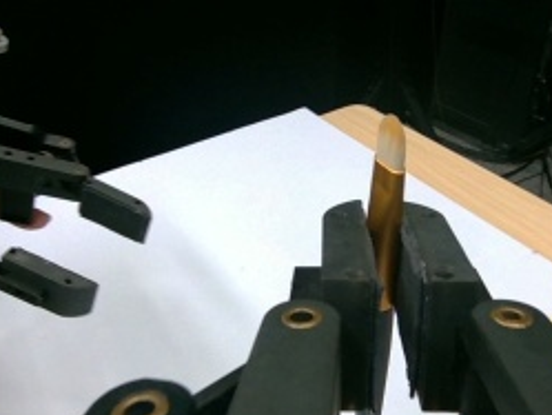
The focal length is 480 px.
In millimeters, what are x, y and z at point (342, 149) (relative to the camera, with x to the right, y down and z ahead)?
(85, -73, 606)

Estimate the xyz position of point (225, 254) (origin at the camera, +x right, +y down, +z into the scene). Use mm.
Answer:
(-47, 45, 474)

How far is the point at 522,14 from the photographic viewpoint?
138.6 centimetres

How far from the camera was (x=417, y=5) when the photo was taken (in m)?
1.489

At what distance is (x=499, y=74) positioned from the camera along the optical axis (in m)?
1.519

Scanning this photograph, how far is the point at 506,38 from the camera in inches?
56.97

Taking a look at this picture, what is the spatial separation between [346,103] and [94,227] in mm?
1374

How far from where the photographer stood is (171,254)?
0.484 meters

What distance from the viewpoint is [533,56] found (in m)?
1.434

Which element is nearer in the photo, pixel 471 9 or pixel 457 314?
pixel 457 314

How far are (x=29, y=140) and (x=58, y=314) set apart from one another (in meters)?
0.102

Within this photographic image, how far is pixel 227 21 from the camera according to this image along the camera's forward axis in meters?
1.368

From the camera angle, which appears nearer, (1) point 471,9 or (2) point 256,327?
(2) point 256,327

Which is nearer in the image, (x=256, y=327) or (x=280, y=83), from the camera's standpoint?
(x=256, y=327)

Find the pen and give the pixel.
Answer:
(386, 198)

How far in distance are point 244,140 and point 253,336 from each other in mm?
325

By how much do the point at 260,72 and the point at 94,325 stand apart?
1208mm

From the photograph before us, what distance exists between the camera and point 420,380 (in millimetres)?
79
